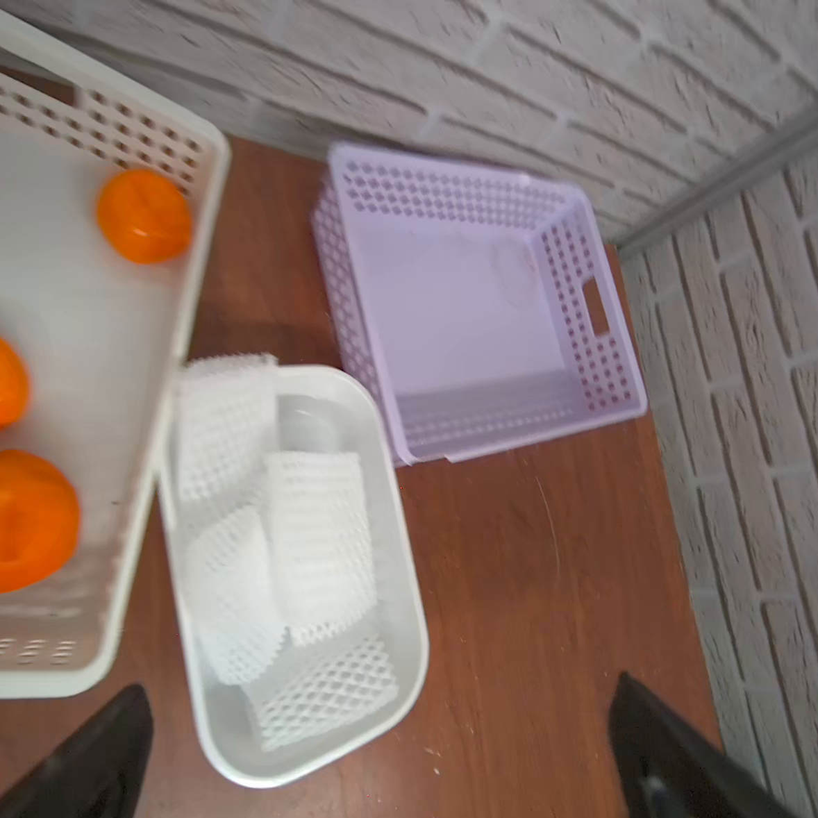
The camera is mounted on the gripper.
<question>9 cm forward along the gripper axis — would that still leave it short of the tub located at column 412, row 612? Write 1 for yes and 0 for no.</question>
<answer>1</answer>
